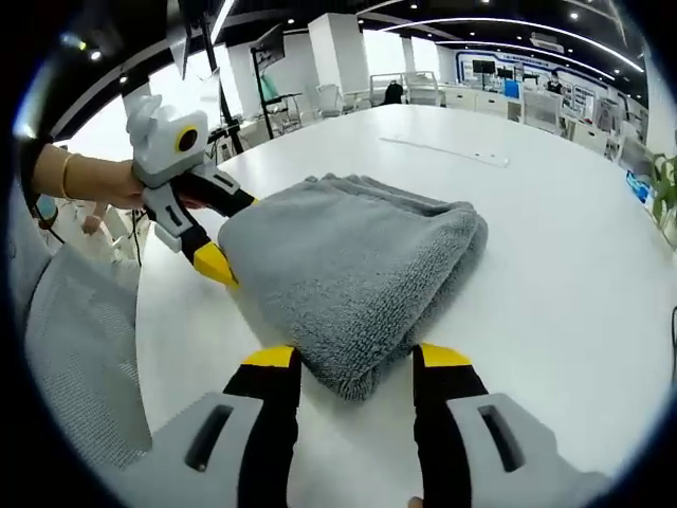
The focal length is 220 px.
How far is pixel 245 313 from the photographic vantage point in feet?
0.57

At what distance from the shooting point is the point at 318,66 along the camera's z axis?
349.0 centimetres

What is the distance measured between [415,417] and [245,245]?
0.17 m

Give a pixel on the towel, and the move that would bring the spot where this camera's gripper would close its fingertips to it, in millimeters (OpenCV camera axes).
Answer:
(354,270), offset (-8, -41, 7)

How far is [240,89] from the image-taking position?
3.38m

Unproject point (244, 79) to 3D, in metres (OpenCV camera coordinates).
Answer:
(-2.190, -3.496, 3.309)

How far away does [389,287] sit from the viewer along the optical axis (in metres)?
0.12

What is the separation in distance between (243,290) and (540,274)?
276 millimetres

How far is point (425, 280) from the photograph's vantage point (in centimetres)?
12.2

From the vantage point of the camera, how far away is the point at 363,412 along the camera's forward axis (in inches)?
4.15

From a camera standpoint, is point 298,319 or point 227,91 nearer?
point 298,319

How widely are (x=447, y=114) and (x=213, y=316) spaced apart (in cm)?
90.4

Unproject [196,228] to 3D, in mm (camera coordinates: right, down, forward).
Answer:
(-136, -17, 164)

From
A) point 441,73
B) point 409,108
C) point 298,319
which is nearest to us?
point 298,319

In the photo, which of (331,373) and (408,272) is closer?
(331,373)

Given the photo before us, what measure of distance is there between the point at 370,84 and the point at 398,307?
10.460 ft

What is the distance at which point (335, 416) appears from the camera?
0.10m

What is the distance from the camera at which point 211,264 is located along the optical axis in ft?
0.52
